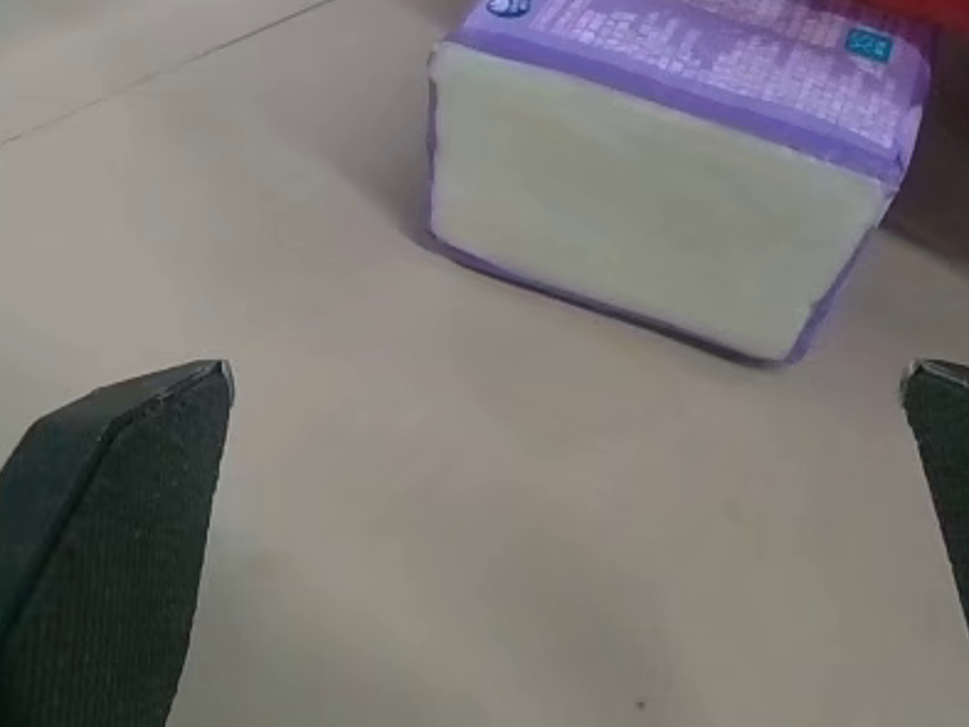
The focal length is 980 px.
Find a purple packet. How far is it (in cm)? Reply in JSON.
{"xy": [674, 114], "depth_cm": 17.6}
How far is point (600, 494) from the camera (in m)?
0.177
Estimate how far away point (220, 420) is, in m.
0.102
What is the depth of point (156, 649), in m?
0.078
